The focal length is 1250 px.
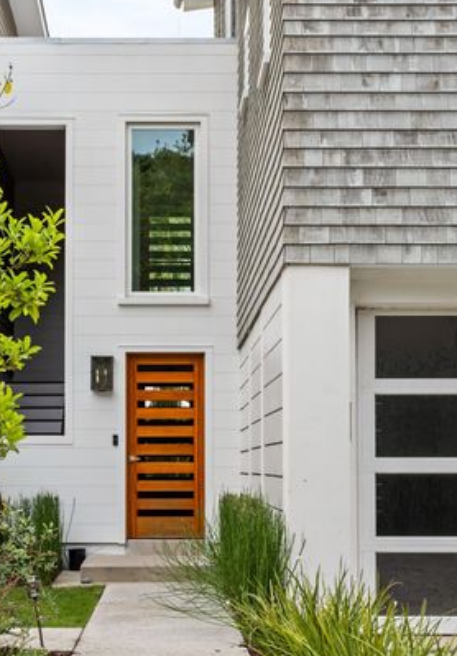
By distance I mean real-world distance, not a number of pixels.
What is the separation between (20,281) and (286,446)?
3.07 meters

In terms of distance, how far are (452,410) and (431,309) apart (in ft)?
1.99

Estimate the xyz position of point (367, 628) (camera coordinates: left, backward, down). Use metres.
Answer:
(-0.52, -4.69, 1.12)

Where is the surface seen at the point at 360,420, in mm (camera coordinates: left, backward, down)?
(-775, -7390, 541)

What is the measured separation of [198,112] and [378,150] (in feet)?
16.0

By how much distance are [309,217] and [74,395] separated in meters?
4.92

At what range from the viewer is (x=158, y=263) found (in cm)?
1163

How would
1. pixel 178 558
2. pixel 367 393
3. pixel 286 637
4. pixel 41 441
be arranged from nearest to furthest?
pixel 286 637
pixel 367 393
pixel 178 558
pixel 41 441

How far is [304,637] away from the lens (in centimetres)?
502

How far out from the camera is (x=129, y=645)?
6.53 m

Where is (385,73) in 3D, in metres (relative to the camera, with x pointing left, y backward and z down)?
(-0.88, -7.11, -1.43)

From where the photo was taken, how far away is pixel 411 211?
7.01 m

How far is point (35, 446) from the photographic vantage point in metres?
11.2

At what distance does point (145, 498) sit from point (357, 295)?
4.69m

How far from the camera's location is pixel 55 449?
11.2m

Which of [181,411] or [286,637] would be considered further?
[181,411]

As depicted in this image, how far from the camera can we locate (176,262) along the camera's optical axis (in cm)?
1165

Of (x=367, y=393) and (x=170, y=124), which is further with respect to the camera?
(x=170, y=124)

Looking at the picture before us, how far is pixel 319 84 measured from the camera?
7055 mm

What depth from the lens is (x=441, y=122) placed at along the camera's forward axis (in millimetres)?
7084

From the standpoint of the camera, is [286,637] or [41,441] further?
[41,441]

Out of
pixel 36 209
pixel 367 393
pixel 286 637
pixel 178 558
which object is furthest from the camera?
pixel 36 209

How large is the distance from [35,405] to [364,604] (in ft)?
28.1
